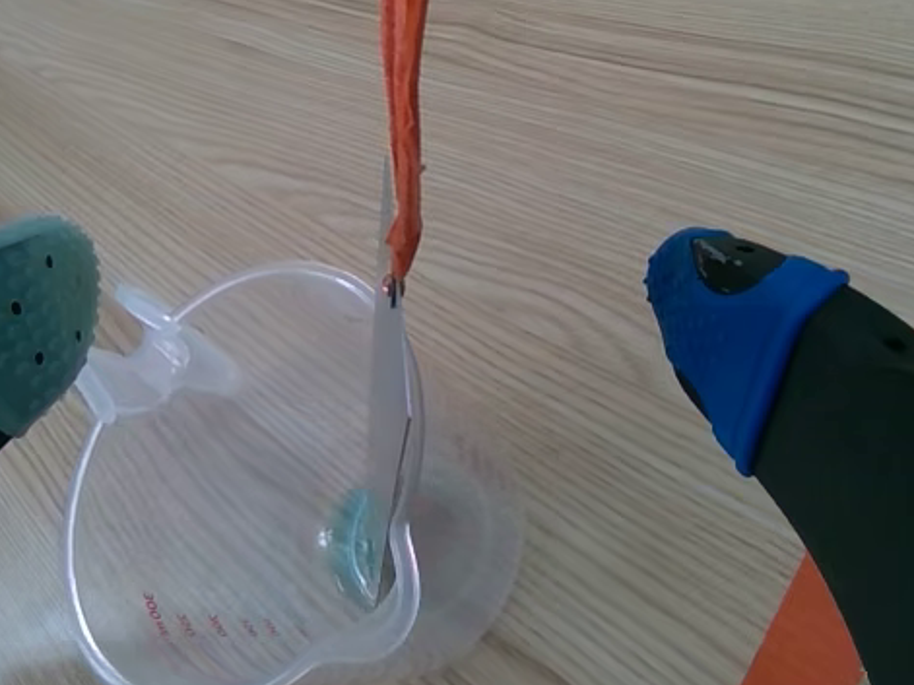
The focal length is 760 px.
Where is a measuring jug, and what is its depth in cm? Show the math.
Pixel: (220, 557)
Endpoints: (69, 512), (491, 448)
Size in pixels = sqrt((491 - 69)**2 + (512 - 448)**2) = 427 px
Physical size ~ 11.7 cm
Depth = focal length * physical size / size in pixels = 760 * 11.7 / 427 = 20.8 cm
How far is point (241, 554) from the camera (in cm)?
21.6
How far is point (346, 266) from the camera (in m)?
0.293
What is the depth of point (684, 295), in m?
0.110
